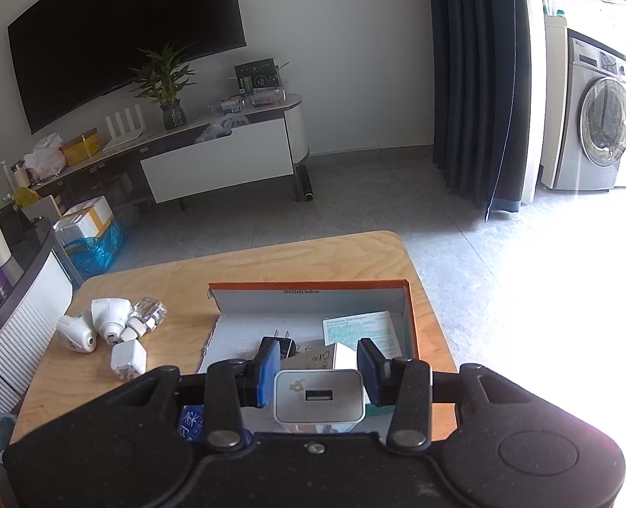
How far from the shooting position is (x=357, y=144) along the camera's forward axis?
1.627m

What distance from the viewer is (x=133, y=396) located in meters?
0.071

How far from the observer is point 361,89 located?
4.725 feet

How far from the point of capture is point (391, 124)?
61.58 inches

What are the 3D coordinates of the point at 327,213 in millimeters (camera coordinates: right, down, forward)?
(58, -168, 1303)

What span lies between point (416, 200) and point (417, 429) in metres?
1.351

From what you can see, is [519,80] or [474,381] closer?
[474,381]

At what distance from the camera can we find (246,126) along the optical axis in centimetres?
107.9

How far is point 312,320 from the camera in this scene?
0.343m

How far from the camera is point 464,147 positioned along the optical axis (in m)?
1.214

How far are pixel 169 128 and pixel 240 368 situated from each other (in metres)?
1.452

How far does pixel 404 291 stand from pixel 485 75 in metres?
1.105

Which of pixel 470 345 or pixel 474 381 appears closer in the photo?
pixel 474 381

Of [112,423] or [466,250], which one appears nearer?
[112,423]

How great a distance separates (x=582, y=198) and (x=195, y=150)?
6.174 ft

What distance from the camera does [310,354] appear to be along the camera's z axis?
0.819ft

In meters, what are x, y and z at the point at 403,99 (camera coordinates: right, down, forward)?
(0.471, -0.817, 1.479)
